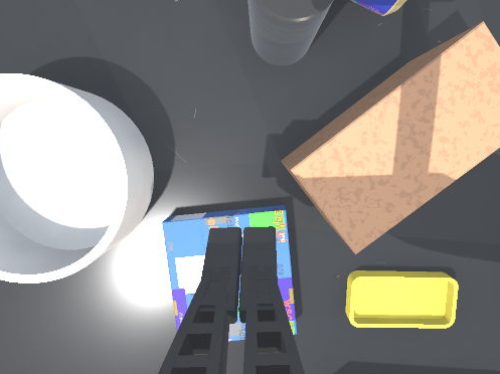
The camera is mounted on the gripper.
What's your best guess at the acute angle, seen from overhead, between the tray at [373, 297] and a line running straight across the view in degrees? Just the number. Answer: 1
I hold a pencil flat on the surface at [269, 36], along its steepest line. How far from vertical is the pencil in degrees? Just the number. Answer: 0
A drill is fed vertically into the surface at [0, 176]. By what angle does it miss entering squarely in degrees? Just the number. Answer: 0
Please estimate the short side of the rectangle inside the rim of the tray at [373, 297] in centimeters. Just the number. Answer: 3
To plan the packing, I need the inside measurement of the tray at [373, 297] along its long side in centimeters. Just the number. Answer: 7
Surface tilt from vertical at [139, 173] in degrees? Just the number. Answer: 1
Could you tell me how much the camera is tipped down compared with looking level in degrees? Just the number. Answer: 82
